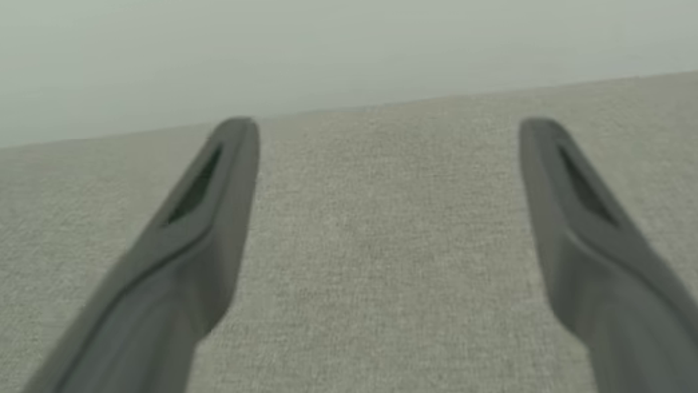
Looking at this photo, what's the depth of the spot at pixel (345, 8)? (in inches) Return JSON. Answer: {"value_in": 25.4}
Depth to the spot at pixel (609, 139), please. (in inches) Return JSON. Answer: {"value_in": 15.6}
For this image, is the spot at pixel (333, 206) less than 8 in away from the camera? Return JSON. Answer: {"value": false}
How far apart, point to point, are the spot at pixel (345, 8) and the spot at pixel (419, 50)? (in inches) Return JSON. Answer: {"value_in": 3.4}
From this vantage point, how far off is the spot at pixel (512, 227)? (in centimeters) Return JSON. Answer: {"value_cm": 33.7}
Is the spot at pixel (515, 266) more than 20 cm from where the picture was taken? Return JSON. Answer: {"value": true}
